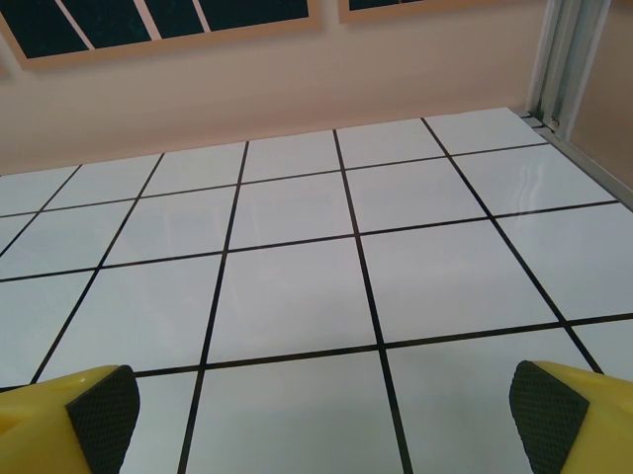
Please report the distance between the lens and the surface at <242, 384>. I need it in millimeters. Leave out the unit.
207

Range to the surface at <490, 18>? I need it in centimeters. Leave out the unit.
41.2

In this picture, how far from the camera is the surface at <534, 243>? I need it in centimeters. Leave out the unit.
26.5

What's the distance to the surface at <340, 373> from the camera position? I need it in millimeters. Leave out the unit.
205

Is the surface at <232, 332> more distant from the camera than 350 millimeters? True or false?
false

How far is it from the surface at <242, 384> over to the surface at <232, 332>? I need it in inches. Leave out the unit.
1.5

